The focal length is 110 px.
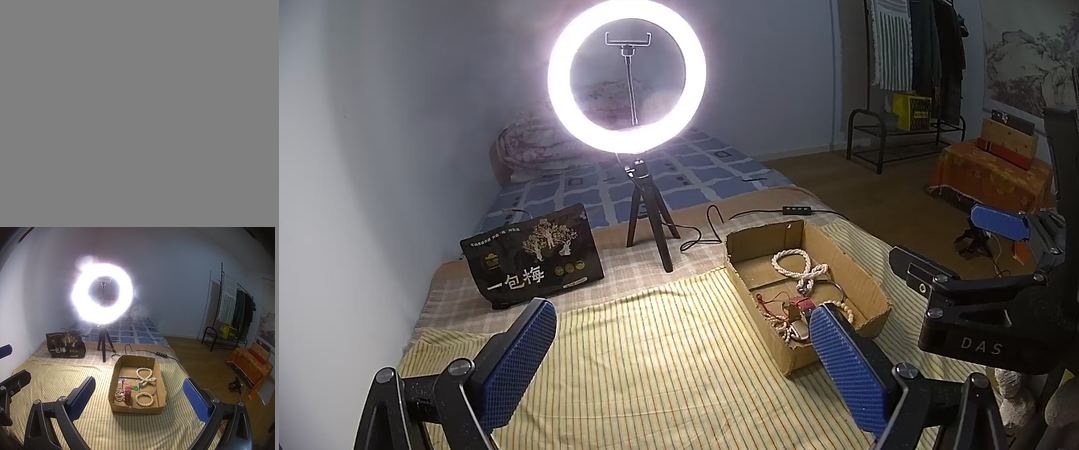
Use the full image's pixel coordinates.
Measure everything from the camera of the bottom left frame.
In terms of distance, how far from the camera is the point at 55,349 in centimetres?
46.0

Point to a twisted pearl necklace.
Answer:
(145, 375)

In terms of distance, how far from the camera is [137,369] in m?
0.472

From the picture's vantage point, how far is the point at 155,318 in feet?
5.851

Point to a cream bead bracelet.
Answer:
[144,398]

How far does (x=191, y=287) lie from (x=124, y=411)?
2069 mm

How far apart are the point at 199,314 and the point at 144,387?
200.3cm

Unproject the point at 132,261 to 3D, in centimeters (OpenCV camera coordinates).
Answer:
(-9.3, -136.0, 129.0)

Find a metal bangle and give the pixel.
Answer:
(150, 389)

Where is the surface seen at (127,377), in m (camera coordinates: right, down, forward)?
(-0.046, 0.134, 0.430)

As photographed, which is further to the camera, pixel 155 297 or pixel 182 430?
pixel 155 297

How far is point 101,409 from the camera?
0.285 metres

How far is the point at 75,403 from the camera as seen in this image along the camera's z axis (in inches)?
2.55

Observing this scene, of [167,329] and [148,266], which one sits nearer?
[148,266]

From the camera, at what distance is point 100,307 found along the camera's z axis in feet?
1.491

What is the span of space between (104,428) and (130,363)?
1.030ft

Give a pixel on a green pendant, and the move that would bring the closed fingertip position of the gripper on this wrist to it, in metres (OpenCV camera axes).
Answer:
[135, 387], offset (-0.013, 0.123, 0.254)

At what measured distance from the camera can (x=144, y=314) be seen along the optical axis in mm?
1742

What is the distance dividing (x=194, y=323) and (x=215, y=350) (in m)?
0.688

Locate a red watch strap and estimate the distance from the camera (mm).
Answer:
[127,395], 292 mm

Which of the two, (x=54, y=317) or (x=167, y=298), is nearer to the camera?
(x=54, y=317)

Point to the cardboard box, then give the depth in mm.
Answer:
(137, 408), 249 mm

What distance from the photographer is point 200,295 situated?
1607 mm
